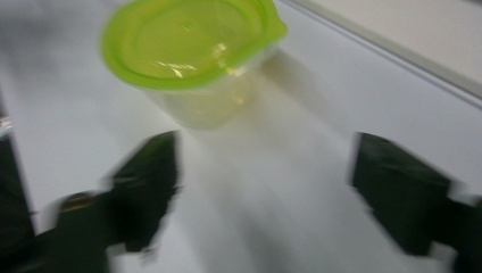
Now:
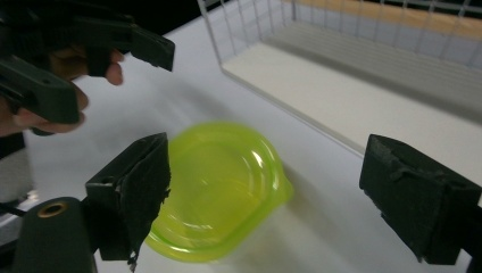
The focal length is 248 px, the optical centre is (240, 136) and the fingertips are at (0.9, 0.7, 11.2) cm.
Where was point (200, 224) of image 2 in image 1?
[179, 64]
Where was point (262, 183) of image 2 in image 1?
[255, 19]
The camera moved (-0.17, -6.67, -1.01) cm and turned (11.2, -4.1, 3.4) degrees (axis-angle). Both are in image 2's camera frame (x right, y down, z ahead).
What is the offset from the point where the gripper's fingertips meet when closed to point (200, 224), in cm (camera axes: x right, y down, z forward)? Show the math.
In image 1: (179, 64)
Lens distortion: small
Without the rotation = (179, 64) rotated by (-11.2, 4.1, -3.4) degrees = (197, 118)
Parallax in y = 118 - 224 = -106 px
Pixels from centre = 118 - 136 = -18 px
Depth = (focal length × move down - pixels from centre × move ahead) / parallax = (248 × (-6.67) - (-18) × (-1.01)) / (-106) = (-1654.16 - 18.18) / (-106) = -1672.34 / (-106) = 15.8 cm
Right of the camera = (x - centre x) × depth / focal length = (200 - 240) × 15.8 / 248 = -2.5 cm
Down from the camera = (y - centre y) × depth / focal length = (224 - 136) × 15.8 / 248 = 5.6 cm
Offset = (right, down, depth) - fingertips = (-2.5, 5.6, 15.8) - (0.9, 0.7, 11.2) = (-3.4, 4.9, 4.6) cm
Between the fingers? no
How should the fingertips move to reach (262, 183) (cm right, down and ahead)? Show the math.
In image 1: (255, 19)
Lens distortion: small
Without the rotation = (255, 19) rotated by (-11.2, 4.1, -3.4) degrees = (266, 72)
Parallax in y = 72 - 183 = -111 px
Pixels from centre = 72 - 136 = -64 px
Depth = (focal length × move down - pixels from centre × move ahead) / parallax = (248 × (-6.67) - (-64) × (-1.01)) / (-111) = (-1654.16 - 64.64) / (-111) = -1718.8 / (-111) = 15.5 cm
Right of the camera = (x - centre x) × depth / focal length = (262 - 240) × 15.5 / 248 = 1.4 cm
Down from the camera = (y - centre y) × depth / focal length = (183 - 136) × 15.5 / 248 = 2.9 cm
Offset = (right, down, depth) - fingertips = (1.4, 2.9, 15.5) - (0.9, 0.7, 11.2) = (0.5, 2.2, 4.3) cm
Between the fingers? no
